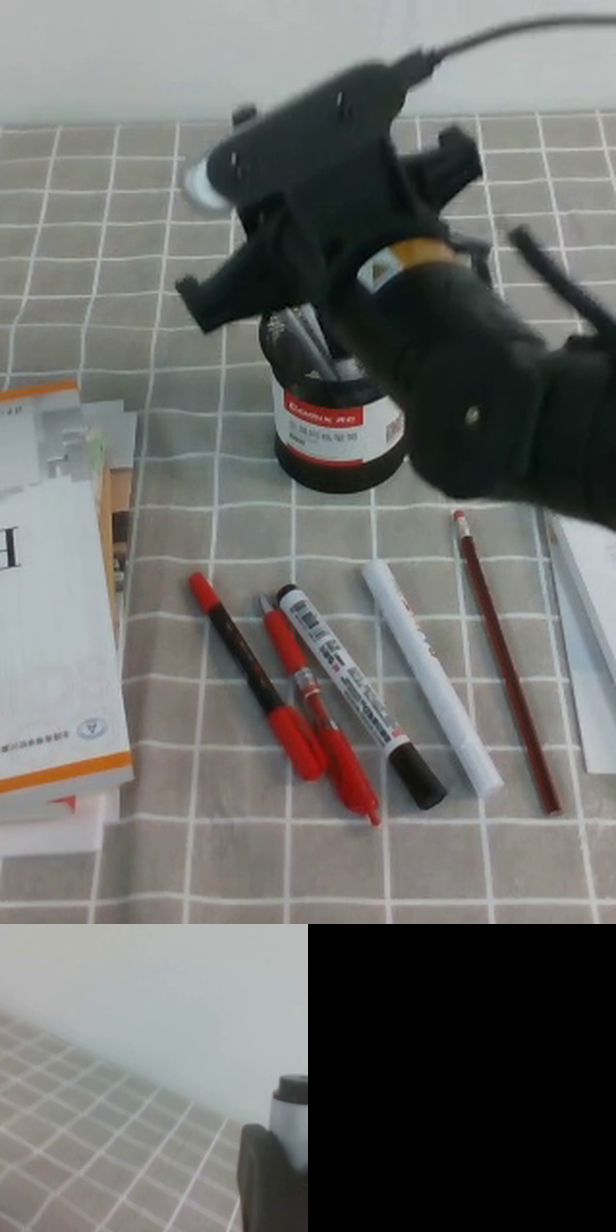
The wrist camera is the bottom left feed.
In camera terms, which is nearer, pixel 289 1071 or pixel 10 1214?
pixel 10 1214

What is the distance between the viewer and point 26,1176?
0.340 m

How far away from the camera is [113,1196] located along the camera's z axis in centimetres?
34.9

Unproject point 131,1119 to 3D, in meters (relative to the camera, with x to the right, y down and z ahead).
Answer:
(-0.026, 0.048, 0.446)

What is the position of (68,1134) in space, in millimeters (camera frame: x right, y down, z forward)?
(-88, 59, 396)

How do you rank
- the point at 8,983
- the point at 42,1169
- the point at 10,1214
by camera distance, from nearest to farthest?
the point at 10,1214 < the point at 42,1169 < the point at 8,983

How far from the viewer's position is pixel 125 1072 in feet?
1.716

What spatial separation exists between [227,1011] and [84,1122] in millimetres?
205

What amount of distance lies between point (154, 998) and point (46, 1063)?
0.525ft

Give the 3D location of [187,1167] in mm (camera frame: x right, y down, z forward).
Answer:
(35, 94, 409)

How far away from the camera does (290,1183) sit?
0.084m

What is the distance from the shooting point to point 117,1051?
53.0 centimetres

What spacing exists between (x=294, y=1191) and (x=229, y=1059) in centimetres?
40.2

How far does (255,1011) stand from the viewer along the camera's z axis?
0.437m

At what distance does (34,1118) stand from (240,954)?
277 mm

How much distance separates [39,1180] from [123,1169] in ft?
0.266

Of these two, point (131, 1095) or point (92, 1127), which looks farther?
point (131, 1095)

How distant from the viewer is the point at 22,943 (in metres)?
0.514

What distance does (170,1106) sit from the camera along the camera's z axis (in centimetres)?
49.0

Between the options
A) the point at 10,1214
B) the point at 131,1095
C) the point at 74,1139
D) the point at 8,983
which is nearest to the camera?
the point at 10,1214

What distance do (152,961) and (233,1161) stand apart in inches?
9.80

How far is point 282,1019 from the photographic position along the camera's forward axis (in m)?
0.430

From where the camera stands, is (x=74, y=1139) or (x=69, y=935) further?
(x=69, y=935)
